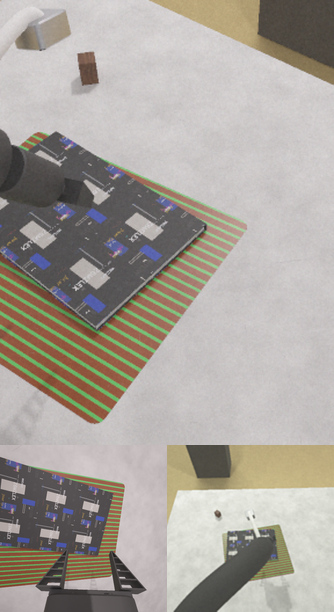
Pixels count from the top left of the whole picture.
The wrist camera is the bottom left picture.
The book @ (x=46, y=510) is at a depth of 7.8 inches.
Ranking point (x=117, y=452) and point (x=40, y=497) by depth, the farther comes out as point (x=117, y=452).
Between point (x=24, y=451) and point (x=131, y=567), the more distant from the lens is point (x=131, y=567).
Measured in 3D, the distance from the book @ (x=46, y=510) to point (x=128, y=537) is 9.5 inches.
